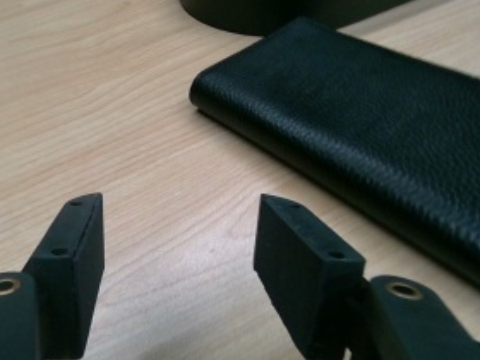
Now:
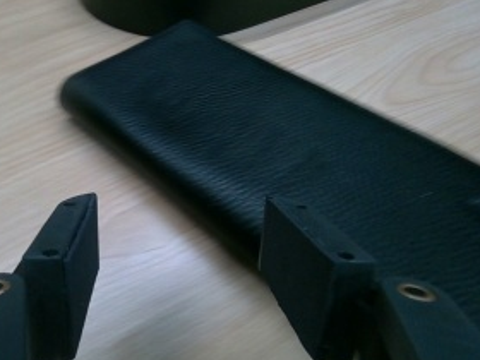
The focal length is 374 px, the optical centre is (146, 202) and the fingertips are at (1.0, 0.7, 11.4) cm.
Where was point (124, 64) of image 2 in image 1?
[250, 59]
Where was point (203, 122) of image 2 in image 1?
[343, 107]
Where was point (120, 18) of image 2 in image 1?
[229, 20]
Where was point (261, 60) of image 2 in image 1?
[385, 50]
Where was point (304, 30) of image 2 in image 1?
[415, 21]
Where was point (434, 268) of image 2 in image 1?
out of view
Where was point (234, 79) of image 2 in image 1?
[363, 68]
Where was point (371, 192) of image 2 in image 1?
out of view
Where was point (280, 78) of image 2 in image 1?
[408, 64]
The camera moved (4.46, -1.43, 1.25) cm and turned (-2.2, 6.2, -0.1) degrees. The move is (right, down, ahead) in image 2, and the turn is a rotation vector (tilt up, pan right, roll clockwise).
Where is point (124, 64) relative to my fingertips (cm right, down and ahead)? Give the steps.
Same point in image 1: (250, 59)
Lens distortion: small
With the camera's turn undone = (250, 59) rotated by (2.2, -6.2, 0.1) degrees = (209, 46)
Disparity in x = 209 − 124 = 85 px
Pixels from centre = 209 − 146 = 63 px
Depth = (focal length × move right − pixels from centre × move ahead) / disparity = (374 × 4.46 − 63 × 1.25) / 85 = (1668.04 − 78.75) / 85 = 1589.29 / 85 = 18.7 cm
Right of the camera = (x − centre x) × depth / focal length = (124 − 146) × 18.7 / 374 = -1.1 cm
Down from the camera = (y − centre y) × depth / focal length = (64 − 202) × 18.7 / 374 = -6.9 cm
From the fingertips = (right, down, depth) − fingertips = (-1.1, -6.9, 18.7) − (1.0, 0.7, 11.4) = (-2.1, -7.6, 7.3) cm
If I closed now, would that point be between the fingertips? no
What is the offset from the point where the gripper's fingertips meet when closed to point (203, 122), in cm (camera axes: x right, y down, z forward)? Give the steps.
Same point in image 1: (343, 107)
Lens distortion: small
With the camera's turn undone = (343, 107) rotated by (2.2, -6.2, 0.1) degrees = (296, 97)
Disparity in x = 296 − 203 = 93 px
Pixels from centre = 296 − 146 = 150 px
Depth = (focal length × move right − pixels from centre × move ahead) / disparity = (374 × 4.46 − 150 × 1.25) / 93 = (1668.04 − 187.5) / 93 = 1480.54 / 93 = 15.9 cm
Right of the camera = (x − centre x) × depth / focal length = (203 − 146) × 15.9 / 374 = 2.4 cm
Down from the camera = (y − centre y) × depth / focal length = (122 − 202) × 15.9 / 374 = -3.4 cm
From the fingertips = (right, down, depth) − fingertips = (2.4, -3.4, 15.9) − (1.0, 0.7, 11.4) = (1.4, -4.1, 4.5) cm
If I closed now, would that point be between the fingertips? no
